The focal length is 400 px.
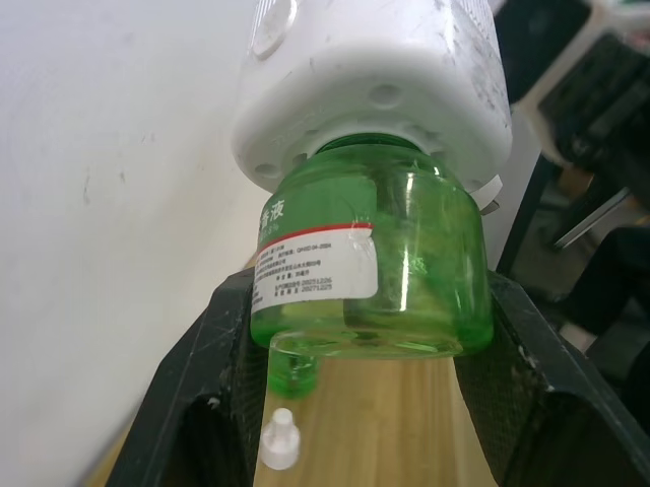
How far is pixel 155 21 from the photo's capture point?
0.788 feet

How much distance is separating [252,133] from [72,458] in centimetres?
26.4

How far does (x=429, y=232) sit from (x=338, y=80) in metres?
0.029

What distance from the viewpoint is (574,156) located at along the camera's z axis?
0.146 meters

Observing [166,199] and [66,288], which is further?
[166,199]

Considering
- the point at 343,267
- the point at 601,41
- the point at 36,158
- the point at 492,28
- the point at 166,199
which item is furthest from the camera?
the point at 166,199

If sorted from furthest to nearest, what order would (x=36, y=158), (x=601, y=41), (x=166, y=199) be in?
(x=166, y=199)
(x=36, y=158)
(x=601, y=41)

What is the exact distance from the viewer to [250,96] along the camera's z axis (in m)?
0.077

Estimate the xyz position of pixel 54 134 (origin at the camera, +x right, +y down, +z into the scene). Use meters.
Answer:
(-0.126, -0.051, 0.188)

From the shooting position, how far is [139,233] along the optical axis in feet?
0.874

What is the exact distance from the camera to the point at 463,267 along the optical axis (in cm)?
6.5

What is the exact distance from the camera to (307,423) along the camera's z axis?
0.316m

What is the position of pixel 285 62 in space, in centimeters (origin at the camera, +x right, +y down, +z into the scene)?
(-0.6, -3.2, 7.1)

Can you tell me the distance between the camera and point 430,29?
0.064 meters

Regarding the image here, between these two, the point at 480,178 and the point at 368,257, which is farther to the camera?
the point at 480,178

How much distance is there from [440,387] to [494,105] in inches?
13.10

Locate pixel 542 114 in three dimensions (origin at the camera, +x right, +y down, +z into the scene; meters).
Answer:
(0.084, -0.048, 0.150)

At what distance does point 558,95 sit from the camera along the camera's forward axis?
0.474 ft

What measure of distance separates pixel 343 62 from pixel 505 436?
0.216 ft

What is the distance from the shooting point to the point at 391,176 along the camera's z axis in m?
0.066

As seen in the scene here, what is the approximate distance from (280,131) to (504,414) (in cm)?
6.3
